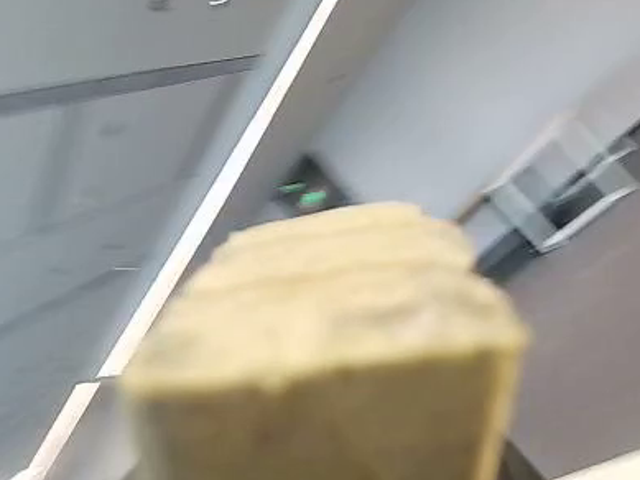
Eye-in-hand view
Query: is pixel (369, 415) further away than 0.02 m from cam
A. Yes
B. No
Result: A
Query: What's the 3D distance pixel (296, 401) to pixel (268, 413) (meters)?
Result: 0.003 m
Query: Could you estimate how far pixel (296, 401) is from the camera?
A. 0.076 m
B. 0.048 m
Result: B
